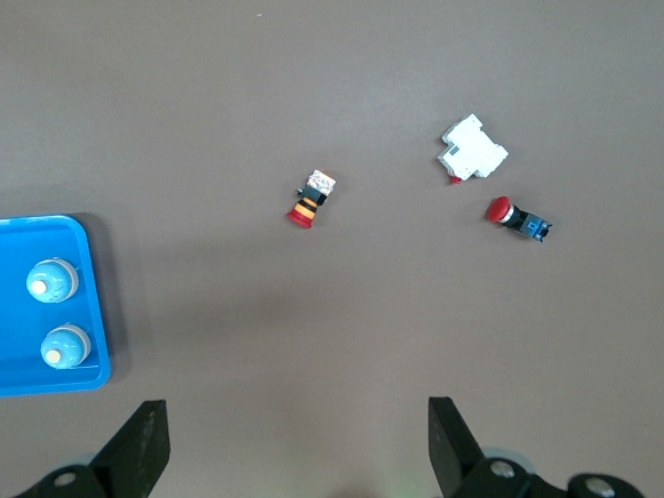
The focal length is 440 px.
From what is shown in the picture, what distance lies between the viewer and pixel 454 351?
672mm

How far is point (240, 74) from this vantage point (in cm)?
59.5

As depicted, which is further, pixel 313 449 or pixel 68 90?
pixel 313 449

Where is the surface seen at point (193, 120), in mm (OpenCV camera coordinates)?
(-191, -178, 605)

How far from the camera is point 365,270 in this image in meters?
0.647

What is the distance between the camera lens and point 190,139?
0.610 m

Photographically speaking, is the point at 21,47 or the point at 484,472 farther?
the point at 21,47

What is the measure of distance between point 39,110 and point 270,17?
34.5 centimetres

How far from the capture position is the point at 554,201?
62.8 cm

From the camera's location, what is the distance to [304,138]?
2.004 ft

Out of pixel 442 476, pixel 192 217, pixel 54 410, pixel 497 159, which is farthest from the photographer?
pixel 54 410

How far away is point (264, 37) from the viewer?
1.922 ft

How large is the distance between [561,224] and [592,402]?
0.289m

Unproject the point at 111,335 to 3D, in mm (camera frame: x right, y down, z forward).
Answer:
(-335, 131, 666)

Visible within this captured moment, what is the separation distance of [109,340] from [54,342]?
0.072 m

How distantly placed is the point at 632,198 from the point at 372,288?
392mm

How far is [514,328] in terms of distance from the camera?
66.5 centimetres

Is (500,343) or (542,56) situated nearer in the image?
(542,56)

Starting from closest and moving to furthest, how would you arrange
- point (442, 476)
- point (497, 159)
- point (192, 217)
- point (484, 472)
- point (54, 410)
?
point (484, 472) < point (442, 476) < point (497, 159) < point (192, 217) < point (54, 410)

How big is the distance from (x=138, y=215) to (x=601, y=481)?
639 millimetres

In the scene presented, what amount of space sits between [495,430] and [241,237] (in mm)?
495

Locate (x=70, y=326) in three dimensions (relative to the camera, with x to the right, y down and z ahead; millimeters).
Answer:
(-393, 116, 655)

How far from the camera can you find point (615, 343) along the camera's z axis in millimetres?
669
